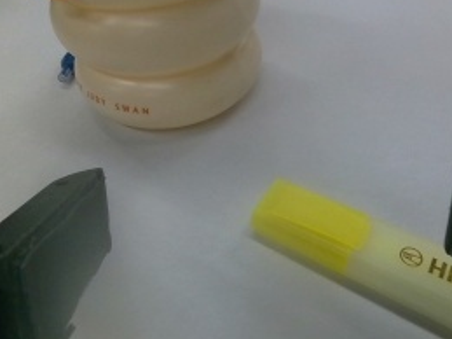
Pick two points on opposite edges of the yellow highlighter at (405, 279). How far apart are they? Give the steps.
True size: about 2.6 cm
Opposite edges: (390, 310), (425, 242)
Size in pixels = sqrt((425 - 390)^2 + (310 - 242)^2) = 76 px
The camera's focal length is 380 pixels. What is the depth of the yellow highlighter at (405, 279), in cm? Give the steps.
Distance = focal length * true size / size in pixels = 380 * 2.6 / 76 = 13.0 cm
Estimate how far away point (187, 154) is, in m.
0.186
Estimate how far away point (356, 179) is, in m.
0.169
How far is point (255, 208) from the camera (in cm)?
14.7
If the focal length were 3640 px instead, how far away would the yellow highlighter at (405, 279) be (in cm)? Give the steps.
Distance = focal length * true size / size in pixels = 3640 * 2.6 / 76 = 124.5 cm
